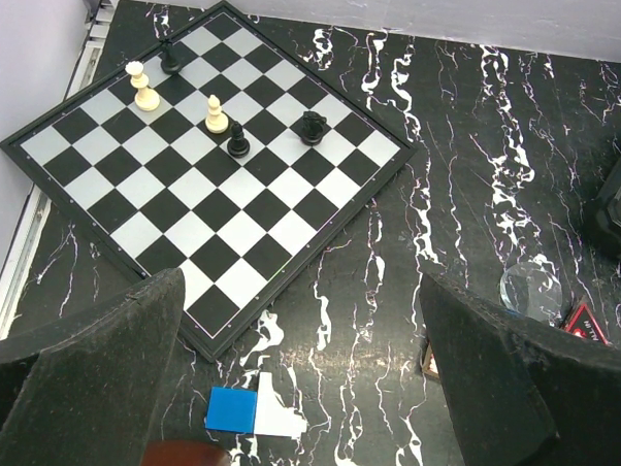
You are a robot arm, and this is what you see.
Operator: the camera and pixel (284, 310) more than 22 inches apart?
A: Yes
B: No
Robot: B
Operator: the camera and pixel (596, 32) more than 13 inches apart?
A: Yes
B: No
Robot: A
Operator: the camera and pixel (104, 241) more than 9 inches apart?
A: Yes
B: No
Robot: A
Operator: the camera and pixel (91, 393) more than 2 inches apart?
A: Yes
B: No
Robot: A
